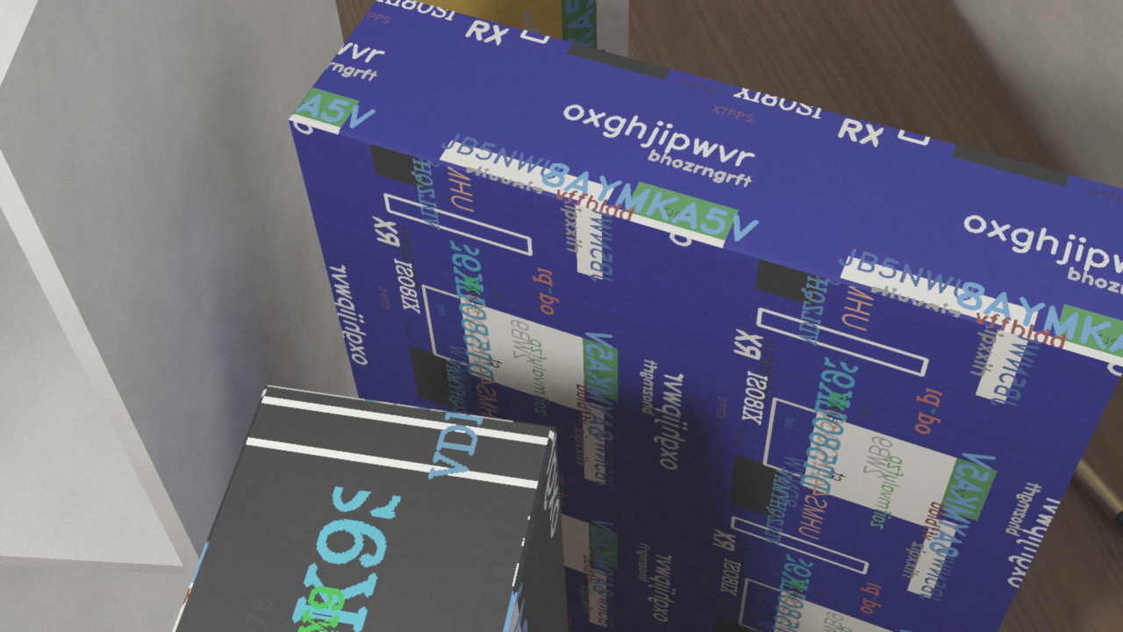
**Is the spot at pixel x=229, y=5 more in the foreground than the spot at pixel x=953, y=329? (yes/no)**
no

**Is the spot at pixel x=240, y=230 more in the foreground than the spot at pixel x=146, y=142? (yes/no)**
no

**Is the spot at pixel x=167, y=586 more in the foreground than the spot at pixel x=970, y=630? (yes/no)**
no

